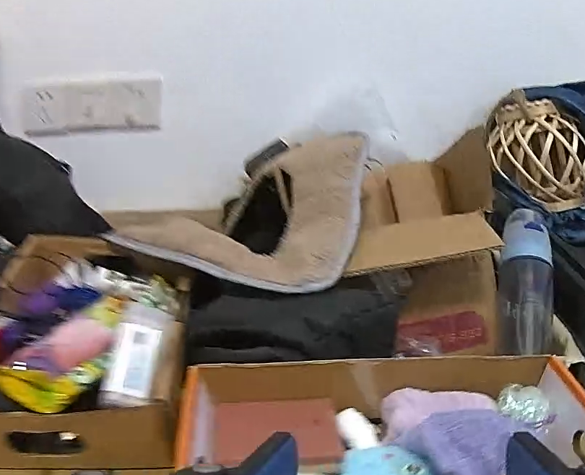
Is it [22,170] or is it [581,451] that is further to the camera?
[22,170]

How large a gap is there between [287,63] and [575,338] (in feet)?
2.06

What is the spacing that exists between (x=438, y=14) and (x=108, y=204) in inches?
26.40

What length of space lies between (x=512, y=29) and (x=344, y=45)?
0.31 meters

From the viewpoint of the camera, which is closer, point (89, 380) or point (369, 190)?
point (89, 380)

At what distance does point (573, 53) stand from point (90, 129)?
0.90 m

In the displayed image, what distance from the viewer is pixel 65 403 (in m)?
0.39

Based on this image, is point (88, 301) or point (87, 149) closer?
point (88, 301)

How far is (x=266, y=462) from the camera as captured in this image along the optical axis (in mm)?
113

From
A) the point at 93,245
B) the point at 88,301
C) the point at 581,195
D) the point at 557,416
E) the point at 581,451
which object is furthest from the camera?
the point at 581,195

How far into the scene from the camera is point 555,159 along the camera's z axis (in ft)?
2.72

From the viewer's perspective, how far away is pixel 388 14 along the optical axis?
86.6 centimetres

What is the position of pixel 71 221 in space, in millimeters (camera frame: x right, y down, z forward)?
(-315, -29, 720)

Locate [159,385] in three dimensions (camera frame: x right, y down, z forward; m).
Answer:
(-0.107, 0.111, 0.402)

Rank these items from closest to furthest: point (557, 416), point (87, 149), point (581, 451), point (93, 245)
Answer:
1. point (581, 451)
2. point (557, 416)
3. point (93, 245)
4. point (87, 149)

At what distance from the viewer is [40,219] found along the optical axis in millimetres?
696

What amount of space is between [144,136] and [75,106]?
0.458 feet

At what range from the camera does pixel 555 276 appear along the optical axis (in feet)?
2.06

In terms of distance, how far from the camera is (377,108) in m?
0.87

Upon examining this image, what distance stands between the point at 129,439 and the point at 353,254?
0.30 metres

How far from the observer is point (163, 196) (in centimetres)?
95.4

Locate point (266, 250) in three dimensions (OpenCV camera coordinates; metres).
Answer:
(-0.036, 0.017, 0.743)

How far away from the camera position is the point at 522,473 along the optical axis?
0.11 m
